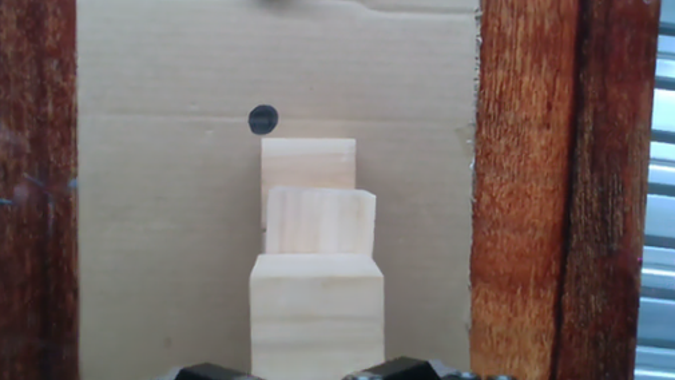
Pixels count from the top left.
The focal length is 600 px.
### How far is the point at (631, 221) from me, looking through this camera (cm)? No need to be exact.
47 cm

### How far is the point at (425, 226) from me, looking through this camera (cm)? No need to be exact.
45 cm

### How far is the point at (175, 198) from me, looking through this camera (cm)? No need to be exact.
44 cm

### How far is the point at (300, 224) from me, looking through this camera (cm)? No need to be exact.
33 cm

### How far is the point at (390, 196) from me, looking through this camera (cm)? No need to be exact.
45 cm

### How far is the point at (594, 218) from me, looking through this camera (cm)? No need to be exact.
47 cm

